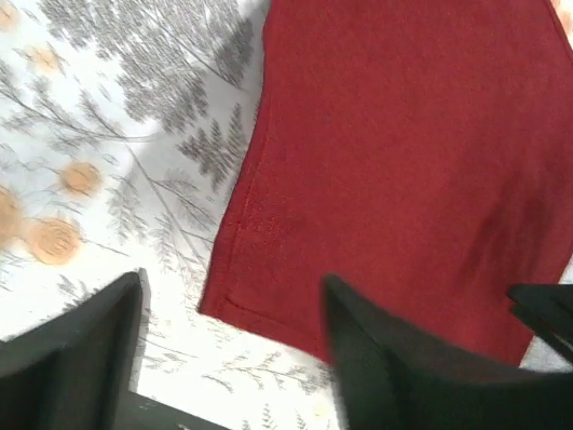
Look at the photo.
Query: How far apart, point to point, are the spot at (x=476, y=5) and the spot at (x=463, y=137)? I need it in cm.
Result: I get 12.1 centimeters.
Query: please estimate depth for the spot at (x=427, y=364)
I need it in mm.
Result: 75 millimeters or so.
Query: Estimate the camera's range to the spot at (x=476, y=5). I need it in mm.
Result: I'd say 447 millimeters.
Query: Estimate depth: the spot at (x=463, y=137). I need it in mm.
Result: Estimated at 458 millimeters.
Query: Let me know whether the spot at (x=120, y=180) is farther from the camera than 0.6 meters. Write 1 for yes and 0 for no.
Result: 0
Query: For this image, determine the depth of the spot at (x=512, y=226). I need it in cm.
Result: 52.2 centimeters or so.
